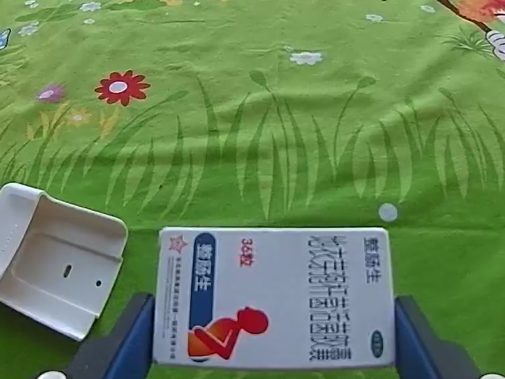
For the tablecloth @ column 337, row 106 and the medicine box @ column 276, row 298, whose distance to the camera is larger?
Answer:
The tablecloth.
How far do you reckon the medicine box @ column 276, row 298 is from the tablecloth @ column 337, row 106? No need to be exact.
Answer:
17 cm.
